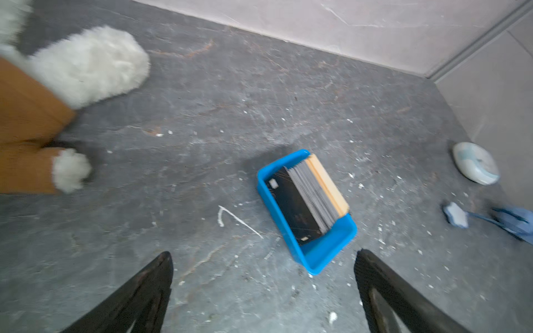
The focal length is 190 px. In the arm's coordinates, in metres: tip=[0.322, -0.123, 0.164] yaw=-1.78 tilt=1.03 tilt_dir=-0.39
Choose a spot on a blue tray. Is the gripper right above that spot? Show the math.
Blue tray: at (323, 256)
Where the gripper would land: (227, 272)
Offset right in the picture ≈ 0.112 m
Offset up in the picture ≈ 0.015 m
Picture right, in the arm's axes = (cos(yaw), sin(yaw)) = (cos(-1.78), sin(-1.78)) = (-0.208, -0.978)
Picture up, in the arm's axes = (-sin(yaw), cos(yaw)) = (0.978, -0.208)
Move = offset right * picture right + offset up * picture up = 0.112 * (-0.208, -0.978) + 0.015 * (0.978, -0.208) = (-0.009, -0.113) m
Goal = tip + move = (0.322, -0.123) + (-0.009, -0.113) = (0.313, -0.236) m
Length of the move = sqrt((-0.009)^2 + (-0.113)^2) = 0.113 m
Lined up (within 0.02 m)? 0.113 >= 0.02, so no
